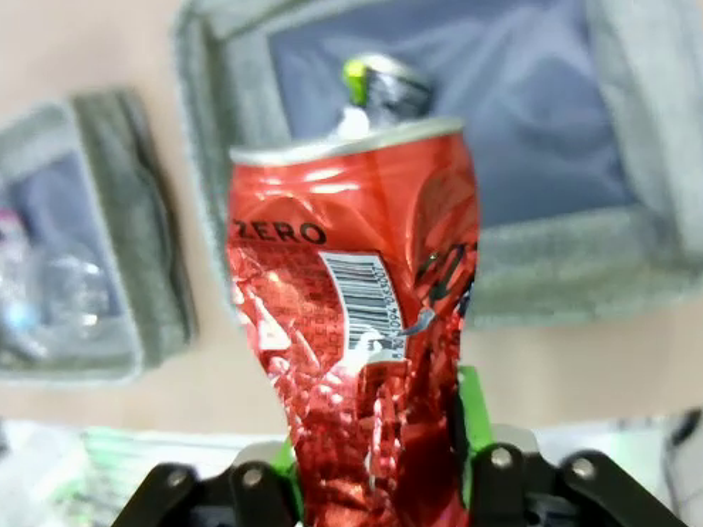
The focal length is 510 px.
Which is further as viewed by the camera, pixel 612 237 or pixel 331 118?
pixel 331 118

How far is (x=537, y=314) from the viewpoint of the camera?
0.25 m

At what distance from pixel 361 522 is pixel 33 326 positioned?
1.414 ft

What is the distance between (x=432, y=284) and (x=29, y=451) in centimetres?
90.5

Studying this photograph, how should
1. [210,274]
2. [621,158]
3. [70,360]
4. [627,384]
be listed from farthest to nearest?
[70,360]
[210,274]
[627,384]
[621,158]

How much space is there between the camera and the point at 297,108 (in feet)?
1.11

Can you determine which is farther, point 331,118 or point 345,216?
point 331,118

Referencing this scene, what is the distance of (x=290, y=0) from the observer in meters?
0.29

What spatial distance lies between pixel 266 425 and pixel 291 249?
0.36 metres

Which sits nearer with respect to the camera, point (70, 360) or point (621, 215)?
point (621, 215)

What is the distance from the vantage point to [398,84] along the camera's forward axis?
0.28 m

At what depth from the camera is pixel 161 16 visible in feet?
1.17

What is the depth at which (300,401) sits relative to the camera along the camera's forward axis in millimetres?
113

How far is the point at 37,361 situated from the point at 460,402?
502 mm

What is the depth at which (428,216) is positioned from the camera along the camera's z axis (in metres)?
0.10

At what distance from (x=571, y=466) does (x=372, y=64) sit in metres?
0.24

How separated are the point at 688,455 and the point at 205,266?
1417 mm

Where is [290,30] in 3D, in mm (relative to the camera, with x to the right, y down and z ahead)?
(-42, -155, 322)

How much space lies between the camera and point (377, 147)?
3.84 inches

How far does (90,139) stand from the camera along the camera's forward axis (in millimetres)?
325

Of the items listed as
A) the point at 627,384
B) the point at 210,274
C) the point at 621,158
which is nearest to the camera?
the point at 621,158

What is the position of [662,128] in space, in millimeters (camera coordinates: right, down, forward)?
(155, -69, 222)

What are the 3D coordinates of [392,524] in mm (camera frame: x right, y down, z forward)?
(10, 65, 118)
